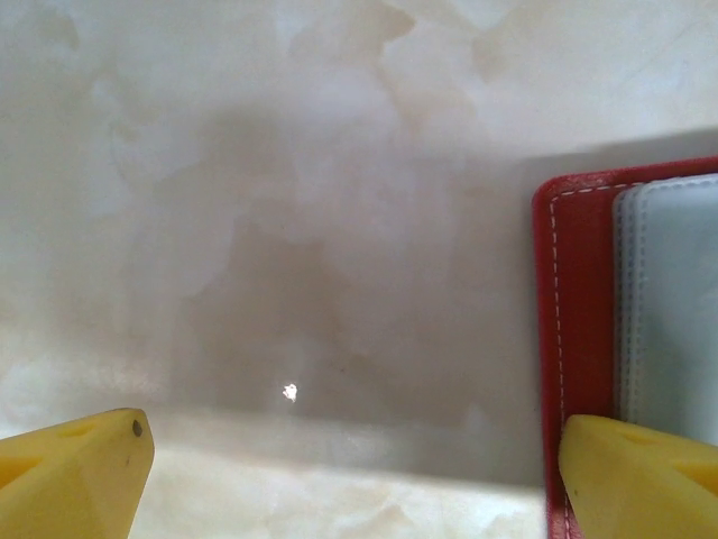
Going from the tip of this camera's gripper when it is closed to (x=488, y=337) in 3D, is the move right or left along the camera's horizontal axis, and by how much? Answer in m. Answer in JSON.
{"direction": "right", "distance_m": 0.028}

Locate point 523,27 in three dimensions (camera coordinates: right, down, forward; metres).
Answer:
(0.032, -0.046, 0.081)

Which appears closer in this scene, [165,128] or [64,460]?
[64,460]

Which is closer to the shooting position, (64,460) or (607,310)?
(64,460)

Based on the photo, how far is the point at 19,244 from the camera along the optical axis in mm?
103

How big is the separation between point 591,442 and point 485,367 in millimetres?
24

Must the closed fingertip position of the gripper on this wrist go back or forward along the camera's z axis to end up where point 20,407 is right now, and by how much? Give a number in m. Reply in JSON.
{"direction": "forward", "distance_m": 0.018}

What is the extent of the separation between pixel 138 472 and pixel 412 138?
0.088 metres

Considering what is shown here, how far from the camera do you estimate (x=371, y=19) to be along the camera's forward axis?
84 mm

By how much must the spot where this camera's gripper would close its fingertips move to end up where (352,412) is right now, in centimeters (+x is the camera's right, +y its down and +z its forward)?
(-0.1, -0.2, 0.7)

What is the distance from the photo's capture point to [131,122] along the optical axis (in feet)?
0.307

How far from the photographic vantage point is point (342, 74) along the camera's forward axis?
87 millimetres

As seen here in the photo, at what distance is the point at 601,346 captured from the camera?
9.0 cm

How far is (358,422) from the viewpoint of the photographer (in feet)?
0.333

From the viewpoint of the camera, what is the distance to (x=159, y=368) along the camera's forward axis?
0.343 ft

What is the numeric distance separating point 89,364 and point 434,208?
90mm

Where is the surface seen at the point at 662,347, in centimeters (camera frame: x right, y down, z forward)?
(6.0, 1.4, 8.5)

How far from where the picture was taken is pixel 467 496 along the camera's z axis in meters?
0.102

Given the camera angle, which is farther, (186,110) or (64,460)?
(186,110)

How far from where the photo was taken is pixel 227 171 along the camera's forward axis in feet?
0.306

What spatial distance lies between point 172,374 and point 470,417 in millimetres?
70

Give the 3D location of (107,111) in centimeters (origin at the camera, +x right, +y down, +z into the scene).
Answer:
(-5.2, -3.5, 9.4)

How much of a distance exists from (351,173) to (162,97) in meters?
0.043

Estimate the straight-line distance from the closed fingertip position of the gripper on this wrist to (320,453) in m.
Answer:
0.016

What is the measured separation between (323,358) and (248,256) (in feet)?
0.092
